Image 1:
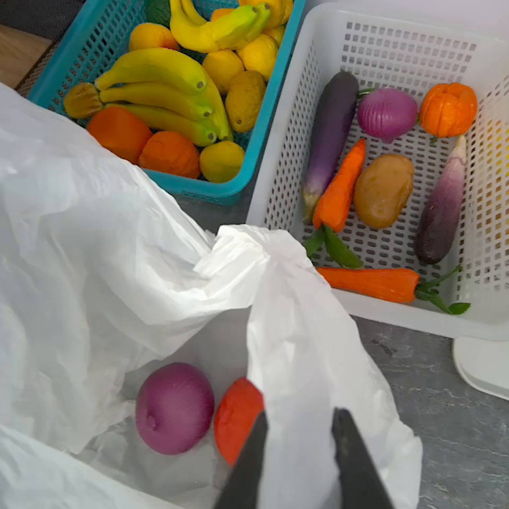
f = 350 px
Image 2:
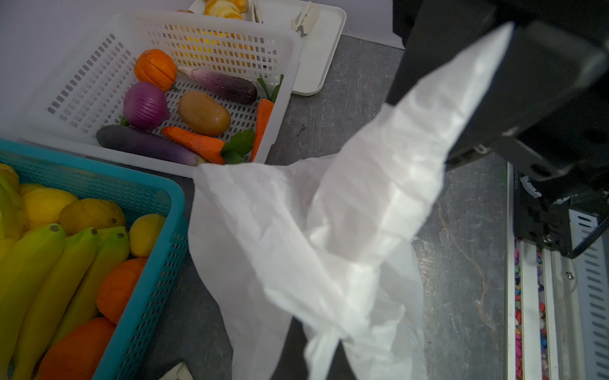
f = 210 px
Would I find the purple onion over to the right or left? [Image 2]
Left
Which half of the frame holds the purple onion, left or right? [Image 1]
Right
